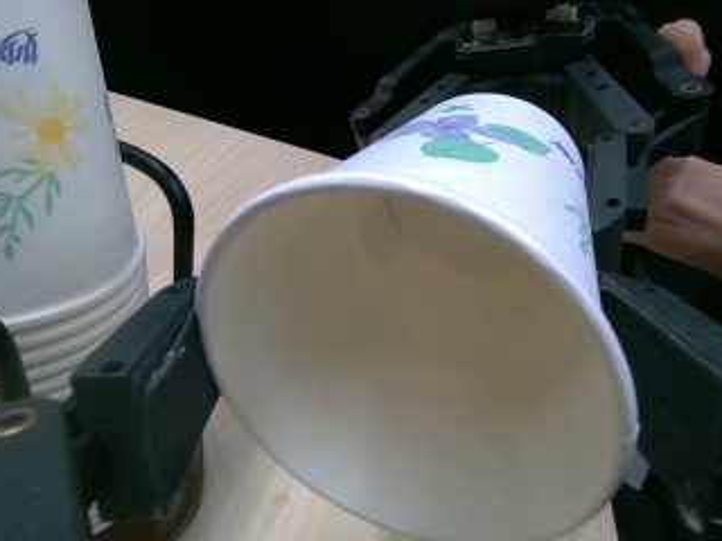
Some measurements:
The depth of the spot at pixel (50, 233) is 11.0 cm.
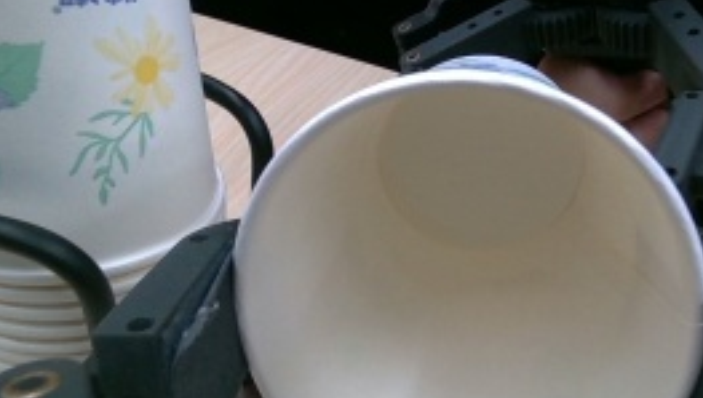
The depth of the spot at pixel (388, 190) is 13.4 cm.
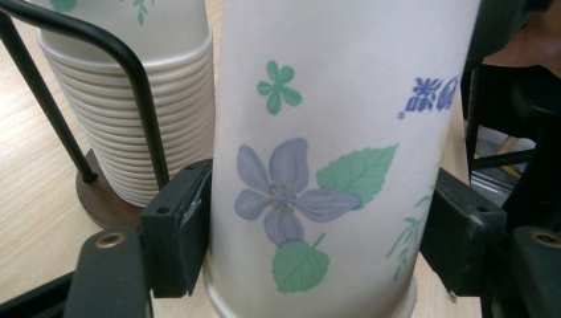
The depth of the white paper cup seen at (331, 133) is 5.1 cm.
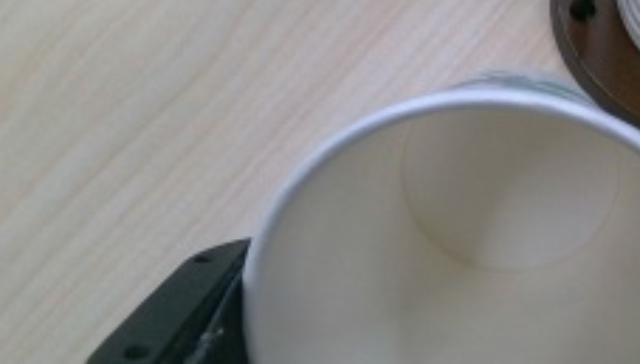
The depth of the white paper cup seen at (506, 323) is 11.4 cm.
